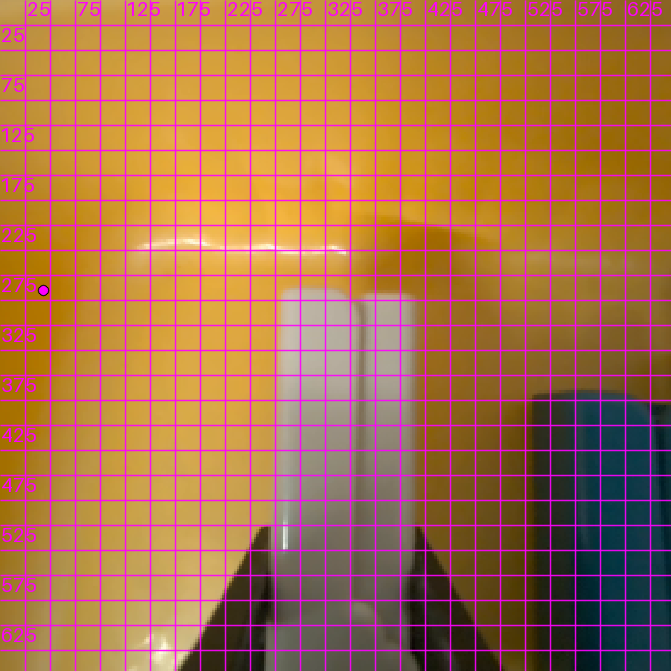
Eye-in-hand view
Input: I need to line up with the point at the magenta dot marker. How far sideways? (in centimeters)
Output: Seen from the wrist camera, the point at the magenta dot marker is offset from the fingertips by 8.9 centimetres left.
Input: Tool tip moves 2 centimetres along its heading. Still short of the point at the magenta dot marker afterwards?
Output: Yep.
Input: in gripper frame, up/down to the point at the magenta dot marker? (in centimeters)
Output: In the wrist view, the vertical jog that puts the tool tip in line with the point at the magenta dot marker is 4.9 centimetres up.
